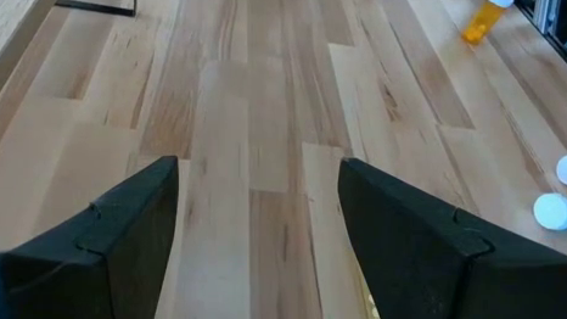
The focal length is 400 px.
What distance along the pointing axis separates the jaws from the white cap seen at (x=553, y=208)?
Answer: about 15.6cm
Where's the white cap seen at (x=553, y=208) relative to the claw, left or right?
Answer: right
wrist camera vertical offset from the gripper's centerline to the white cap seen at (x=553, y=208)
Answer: down 11.7cm
